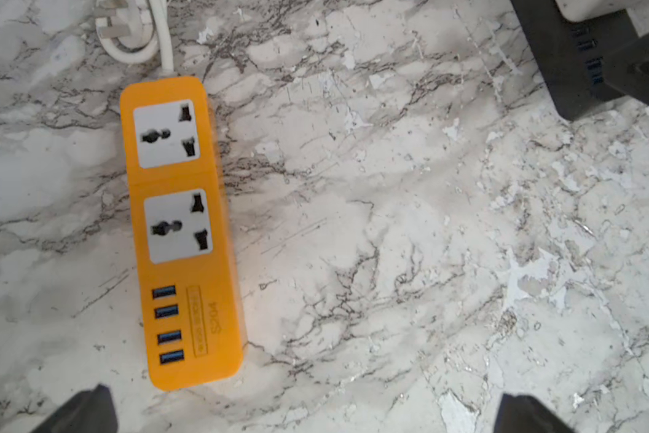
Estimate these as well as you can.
Q1. Would tapping the orange socket strip from the right move it closer to the middle of the image?
A1. No

Q2. Is the orange socket strip most distant from the left or right edge of the photo?
A2. Right

